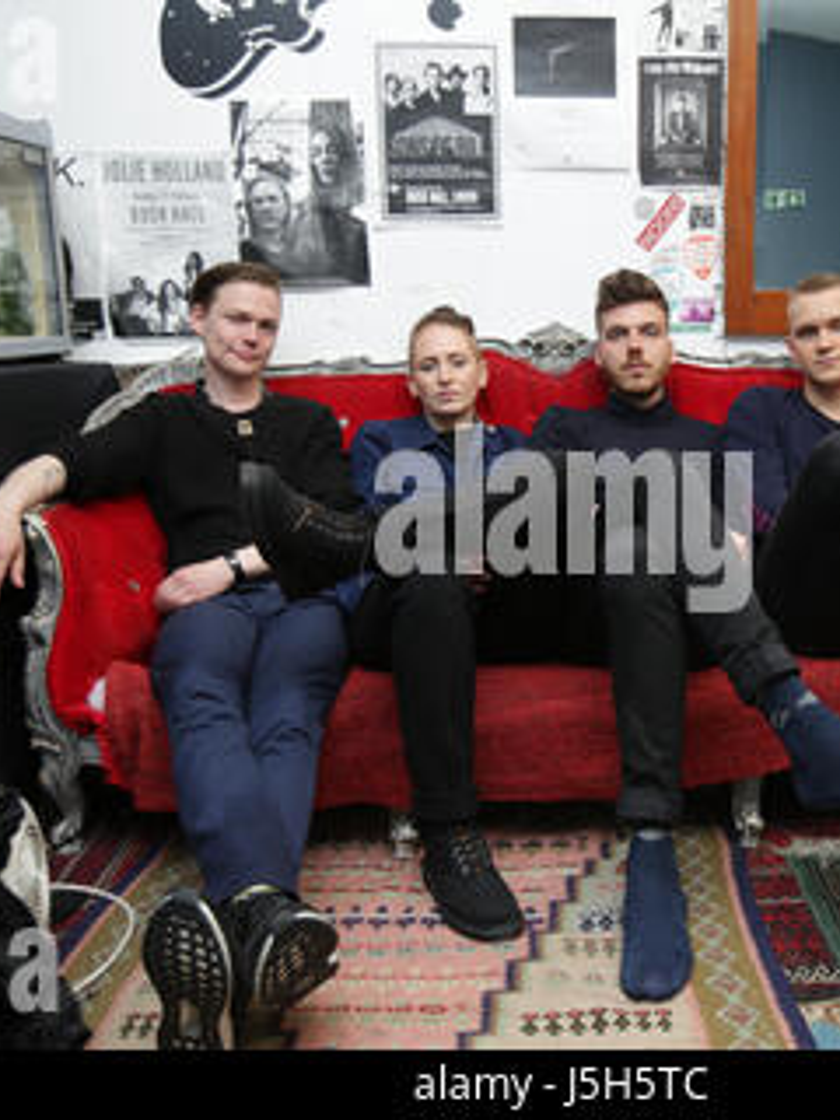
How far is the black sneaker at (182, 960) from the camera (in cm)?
108.6
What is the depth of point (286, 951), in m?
1.140
